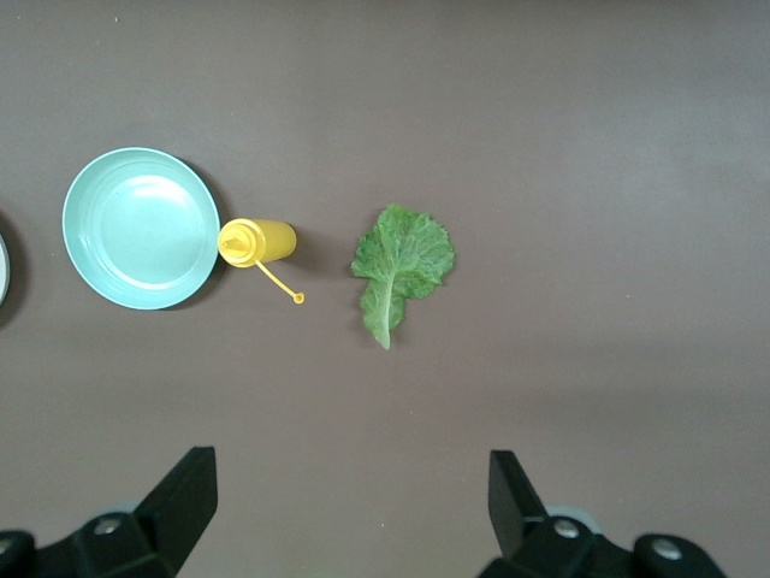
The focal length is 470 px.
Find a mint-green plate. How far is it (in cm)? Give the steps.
Location: (141, 228)
Opposite edges: (133, 307), (147, 148)
Apparent size = √((147 − 133)² + (307 − 148)²) = 160 px
Real size ≈ 20.0 cm
Depth = focal length × real size ÷ apparent size = 470 × 20.0 ÷ 160 = 58.8 cm
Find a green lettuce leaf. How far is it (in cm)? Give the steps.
Location: (401, 258)
Opposite edges: (361, 309), (433, 220)
Apparent size = √((433 − 361)² + (309 − 220)²) = 114 px
Real size ≈ 14.2 cm
Depth = focal length × real size ÷ apparent size = 470 × 14.2 ÷ 114 = 58.5 cm
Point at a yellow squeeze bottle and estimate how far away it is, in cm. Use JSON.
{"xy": [258, 242], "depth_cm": 44.4}
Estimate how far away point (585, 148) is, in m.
0.563
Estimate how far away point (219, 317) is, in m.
0.610
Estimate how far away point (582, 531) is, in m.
0.103
